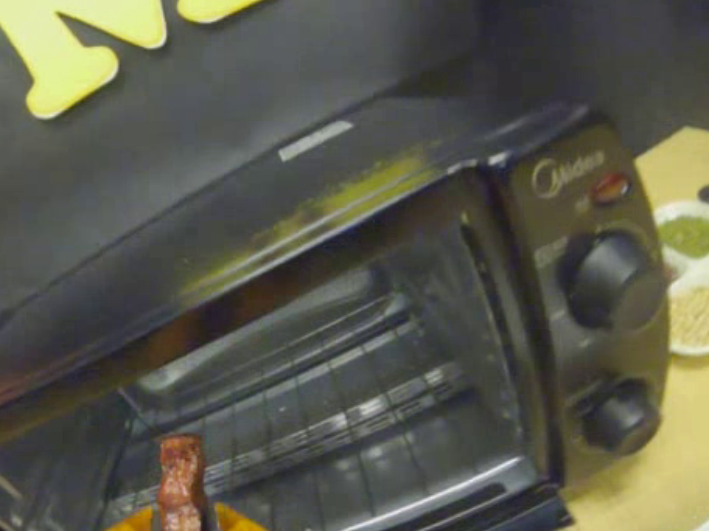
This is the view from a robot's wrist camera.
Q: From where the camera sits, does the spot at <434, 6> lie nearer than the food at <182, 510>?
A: no
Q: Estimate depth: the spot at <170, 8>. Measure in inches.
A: 17.9
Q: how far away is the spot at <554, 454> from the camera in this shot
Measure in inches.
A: 7.7
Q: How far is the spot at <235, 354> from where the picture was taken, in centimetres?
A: 38.8
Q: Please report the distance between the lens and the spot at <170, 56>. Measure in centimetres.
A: 46.5
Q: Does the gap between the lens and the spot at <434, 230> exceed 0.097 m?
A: yes
